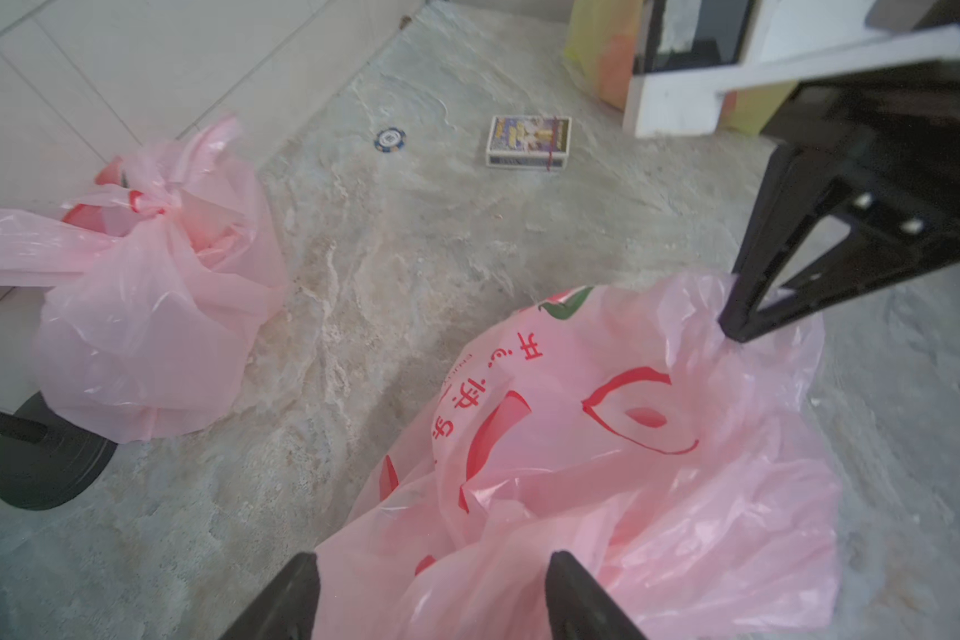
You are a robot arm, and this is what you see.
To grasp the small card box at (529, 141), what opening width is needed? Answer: 6.3 cm.
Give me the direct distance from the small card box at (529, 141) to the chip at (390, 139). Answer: 16.8 cm.
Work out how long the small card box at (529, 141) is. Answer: 8.9 cm.
